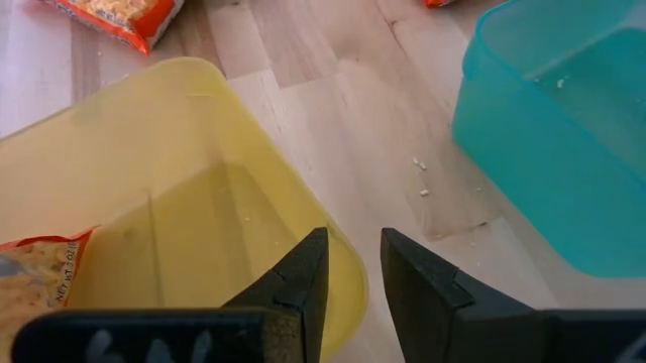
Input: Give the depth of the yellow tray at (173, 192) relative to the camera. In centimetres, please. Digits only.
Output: 18.0
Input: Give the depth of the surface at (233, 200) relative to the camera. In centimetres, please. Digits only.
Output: 17.7
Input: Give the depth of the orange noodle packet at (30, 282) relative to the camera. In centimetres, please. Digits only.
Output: 13.1
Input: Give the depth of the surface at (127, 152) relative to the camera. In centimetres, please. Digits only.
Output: 17.2
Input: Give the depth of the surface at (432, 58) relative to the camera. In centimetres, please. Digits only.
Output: 21.7
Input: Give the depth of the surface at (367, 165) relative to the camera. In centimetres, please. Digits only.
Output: 18.4
